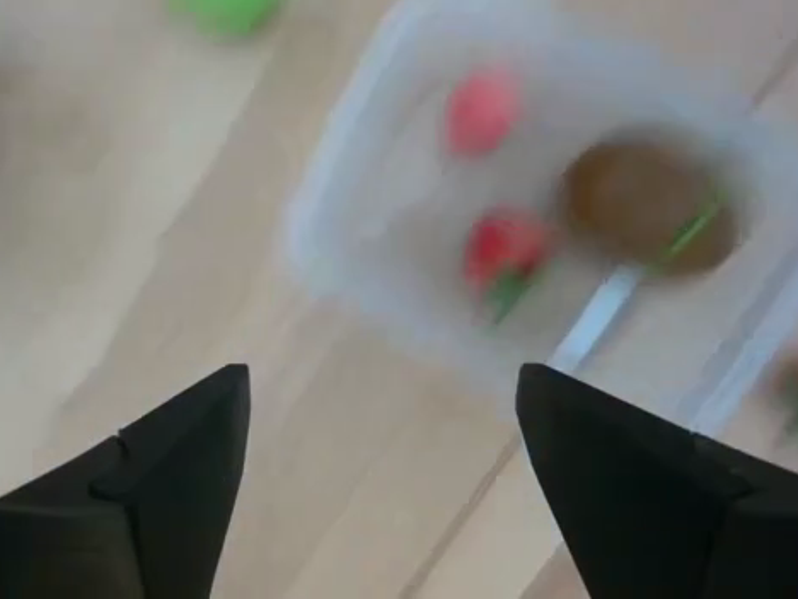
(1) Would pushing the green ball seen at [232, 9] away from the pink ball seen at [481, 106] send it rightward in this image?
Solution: no
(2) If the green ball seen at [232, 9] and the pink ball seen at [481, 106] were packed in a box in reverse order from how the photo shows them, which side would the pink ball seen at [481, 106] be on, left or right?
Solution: left
